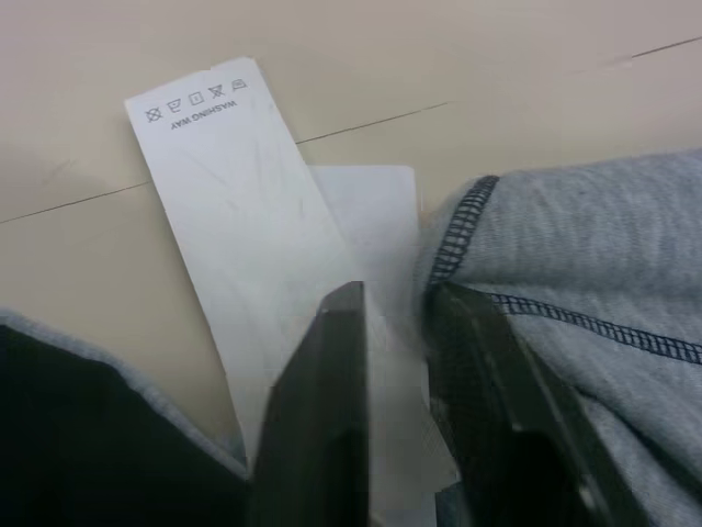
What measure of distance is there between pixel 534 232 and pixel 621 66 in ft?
0.295

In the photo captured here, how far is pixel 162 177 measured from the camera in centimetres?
12.5

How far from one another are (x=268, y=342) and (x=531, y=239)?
0.219 ft

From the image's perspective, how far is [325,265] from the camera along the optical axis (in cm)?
11.5

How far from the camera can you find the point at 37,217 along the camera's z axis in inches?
5.12

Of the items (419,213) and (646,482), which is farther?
(419,213)

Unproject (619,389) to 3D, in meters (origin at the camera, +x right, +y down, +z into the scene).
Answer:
(0.051, 0.024, 0.081)

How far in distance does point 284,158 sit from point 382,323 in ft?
0.186

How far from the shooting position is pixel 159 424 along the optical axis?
8.4cm

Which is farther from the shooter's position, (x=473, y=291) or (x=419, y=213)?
(x=419, y=213)

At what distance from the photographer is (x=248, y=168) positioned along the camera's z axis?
0.412 feet

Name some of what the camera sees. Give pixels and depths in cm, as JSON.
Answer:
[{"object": "white paper care tag", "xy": [237, 210], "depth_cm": 12.1}]

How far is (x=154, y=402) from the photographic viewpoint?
0.086 meters

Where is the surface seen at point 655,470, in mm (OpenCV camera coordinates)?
(53, 36, 74)

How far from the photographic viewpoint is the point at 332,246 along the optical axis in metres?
0.117

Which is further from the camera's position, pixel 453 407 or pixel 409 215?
pixel 409 215

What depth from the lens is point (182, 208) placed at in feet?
0.399

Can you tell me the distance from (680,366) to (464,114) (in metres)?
0.090
